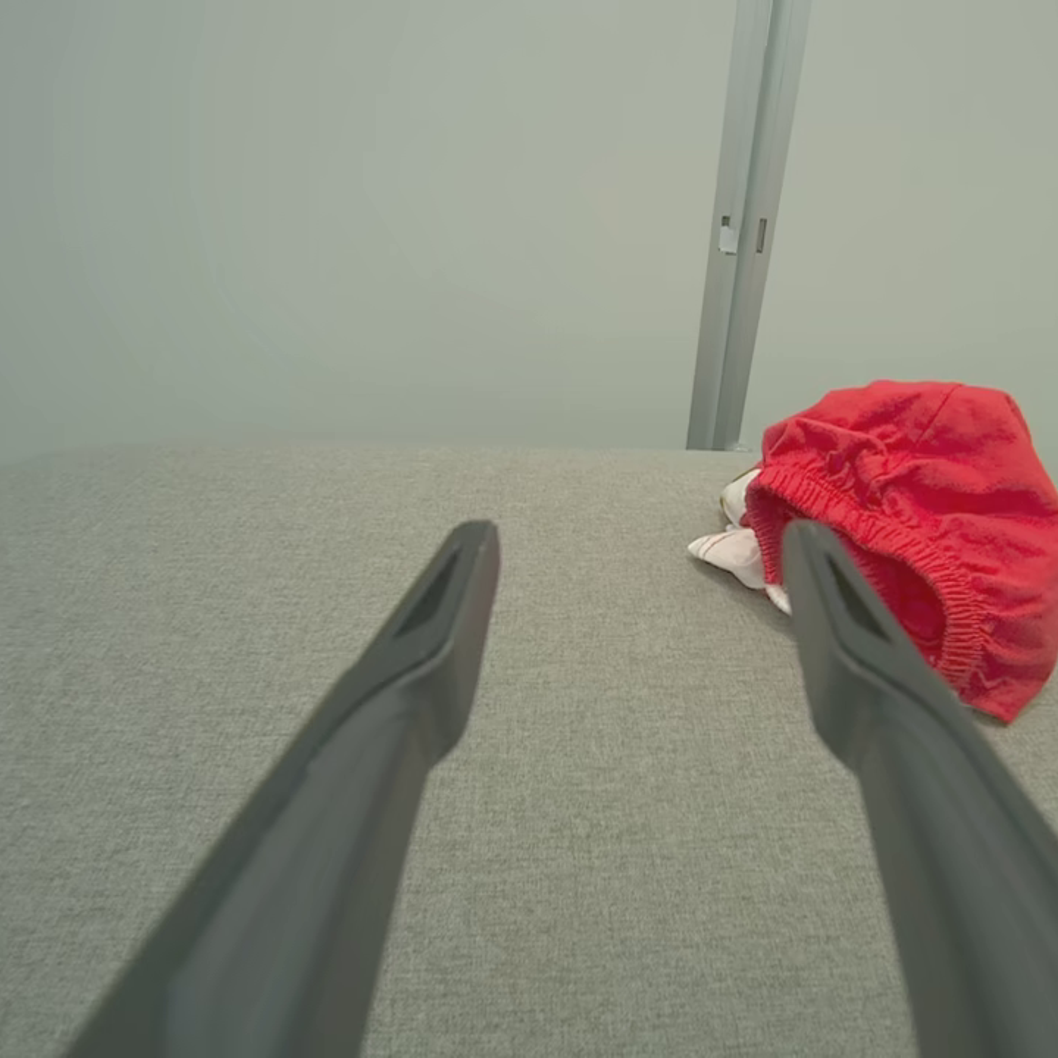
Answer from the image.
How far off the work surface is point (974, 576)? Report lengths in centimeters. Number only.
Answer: 5.6
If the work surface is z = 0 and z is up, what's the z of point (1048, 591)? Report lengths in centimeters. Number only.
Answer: 5.6
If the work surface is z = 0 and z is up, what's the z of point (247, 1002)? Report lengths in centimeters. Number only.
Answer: 15.9
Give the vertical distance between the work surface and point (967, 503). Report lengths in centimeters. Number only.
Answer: 7.4
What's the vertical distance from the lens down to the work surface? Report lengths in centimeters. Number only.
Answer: 21.8
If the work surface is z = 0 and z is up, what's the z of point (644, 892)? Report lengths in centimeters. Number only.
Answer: 0.0
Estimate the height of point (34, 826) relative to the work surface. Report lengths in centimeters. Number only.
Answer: 0.0
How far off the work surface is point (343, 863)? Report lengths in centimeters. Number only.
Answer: 15.8
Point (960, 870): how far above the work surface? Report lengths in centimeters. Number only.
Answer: 16.3
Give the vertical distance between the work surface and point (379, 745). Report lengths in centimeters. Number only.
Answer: 15.9
